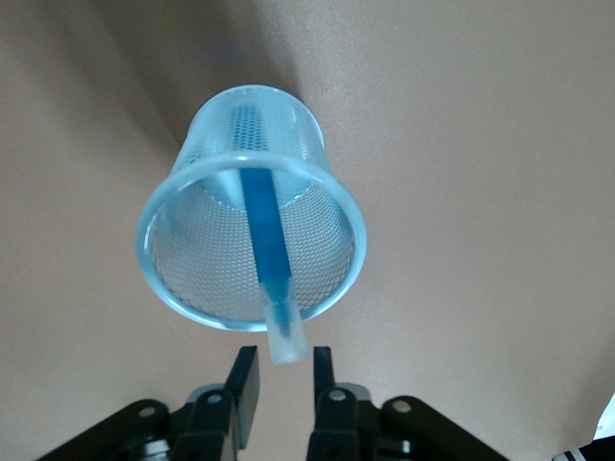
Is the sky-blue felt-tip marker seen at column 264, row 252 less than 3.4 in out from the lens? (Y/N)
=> N
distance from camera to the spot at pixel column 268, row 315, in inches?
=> 5.9
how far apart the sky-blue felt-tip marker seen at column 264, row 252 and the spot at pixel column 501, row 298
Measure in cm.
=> 26.0
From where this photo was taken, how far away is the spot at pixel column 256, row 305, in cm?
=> 17.1
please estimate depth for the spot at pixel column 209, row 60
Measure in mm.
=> 185
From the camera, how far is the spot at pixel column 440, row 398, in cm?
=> 42.4
